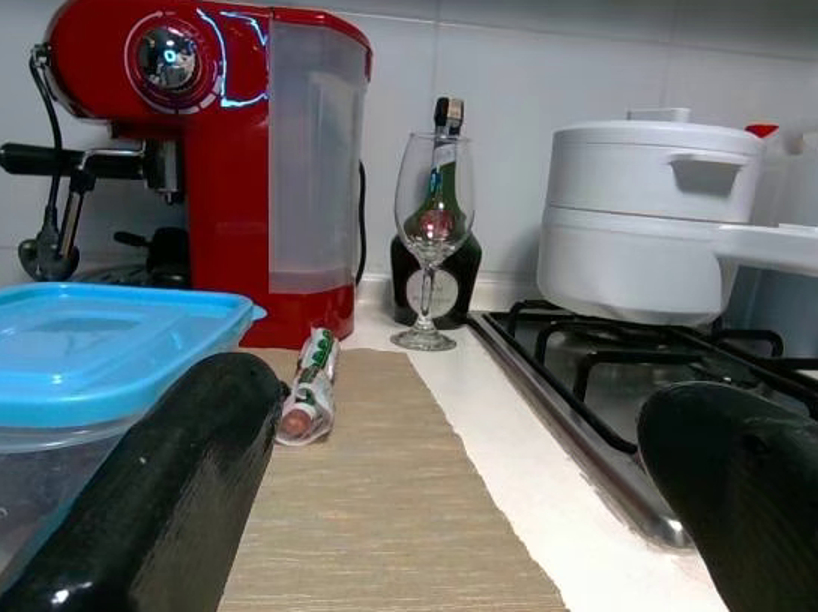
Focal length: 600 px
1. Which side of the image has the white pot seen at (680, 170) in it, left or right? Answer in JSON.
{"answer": "right"}
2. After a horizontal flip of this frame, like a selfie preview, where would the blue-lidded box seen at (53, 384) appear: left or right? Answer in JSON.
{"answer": "right"}
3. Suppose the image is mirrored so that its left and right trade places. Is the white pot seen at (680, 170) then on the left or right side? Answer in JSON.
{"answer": "left"}
